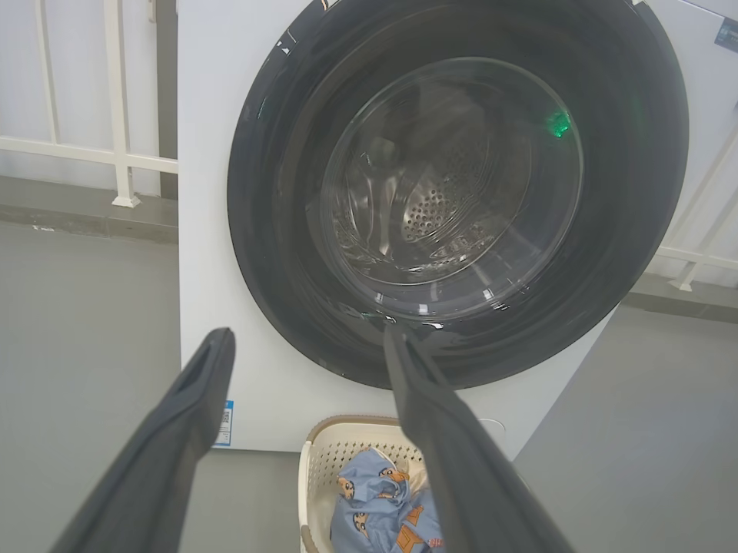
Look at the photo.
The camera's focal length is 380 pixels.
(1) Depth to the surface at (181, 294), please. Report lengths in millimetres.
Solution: 424 mm.
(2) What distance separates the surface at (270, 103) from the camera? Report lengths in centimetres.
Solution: 31.8 cm.
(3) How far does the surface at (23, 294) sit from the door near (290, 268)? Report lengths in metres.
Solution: 0.792 m.
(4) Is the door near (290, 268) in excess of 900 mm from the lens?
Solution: No.
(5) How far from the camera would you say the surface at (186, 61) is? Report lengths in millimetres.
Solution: 306 mm.
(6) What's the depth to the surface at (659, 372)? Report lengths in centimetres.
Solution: 114.5 cm.
